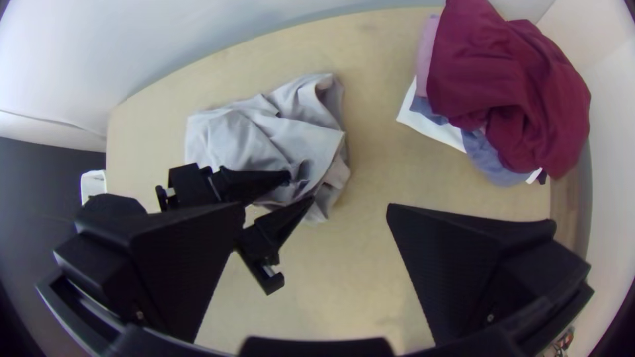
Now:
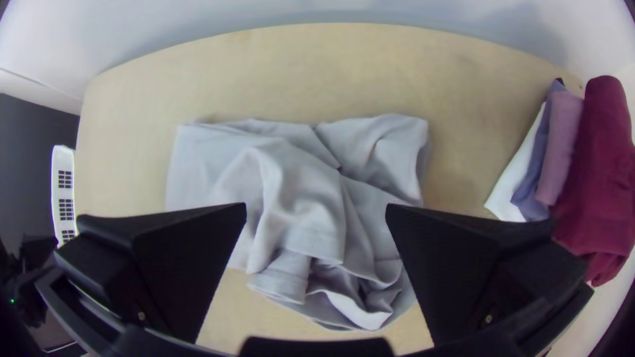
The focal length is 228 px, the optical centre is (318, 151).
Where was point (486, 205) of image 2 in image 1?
[397, 120]
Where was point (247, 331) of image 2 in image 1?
hidden
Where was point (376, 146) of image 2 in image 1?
[297, 94]
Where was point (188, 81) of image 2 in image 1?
[192, 90]
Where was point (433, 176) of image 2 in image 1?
[350, 107]
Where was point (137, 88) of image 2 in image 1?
[155, 104]
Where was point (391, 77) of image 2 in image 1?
[312, 55]
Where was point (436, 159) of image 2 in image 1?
[350, 96]
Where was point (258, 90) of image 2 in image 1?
[236, 84]
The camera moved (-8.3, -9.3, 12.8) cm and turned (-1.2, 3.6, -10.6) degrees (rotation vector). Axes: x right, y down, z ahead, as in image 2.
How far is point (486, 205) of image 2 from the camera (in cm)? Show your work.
In image 1: (397, 120)
Lens distortion: too large to triangulate
Depth by eye ≈ 19.9 cm
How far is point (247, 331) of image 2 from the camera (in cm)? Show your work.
In image 1: hidden, so can't triangulate
Depth by eye ≈ 23.3 cm
